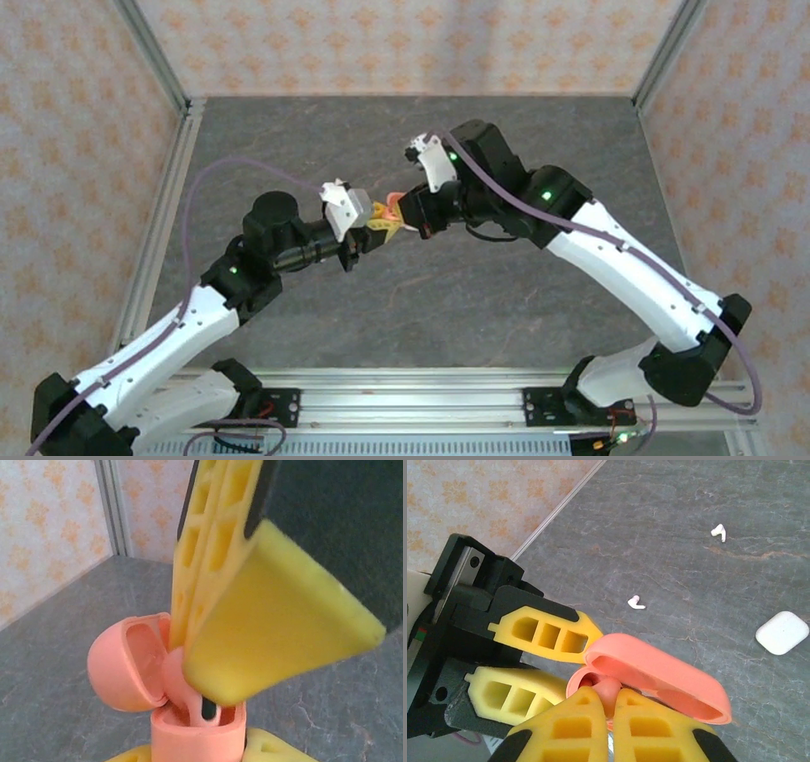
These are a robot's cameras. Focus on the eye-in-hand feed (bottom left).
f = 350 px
What is the Euclidean distance between the coral earbud at (181, 679) and the open coral charging case at (194, 755) in inches? Answer in JSON. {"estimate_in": 0.6}
What is the Euclidean distance between the spot at (333, 696) and the spot at (90, 750) in inches? Answer in JSON. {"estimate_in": 12.8}
What is the Euclidean distance between the spot at (164, 670) and the spot at (48, 492) in inches? Answer in JSON. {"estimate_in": 28.6}
What is the Euclidean distance between the spot at (195, 612) and the spot at (23, 505) in inches? Answer in JSON. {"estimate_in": 27.4}
How far off is the open coral charging case at (194, 755) from whoever took this picture in inches? Answer in JSON. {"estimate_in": 2.7}
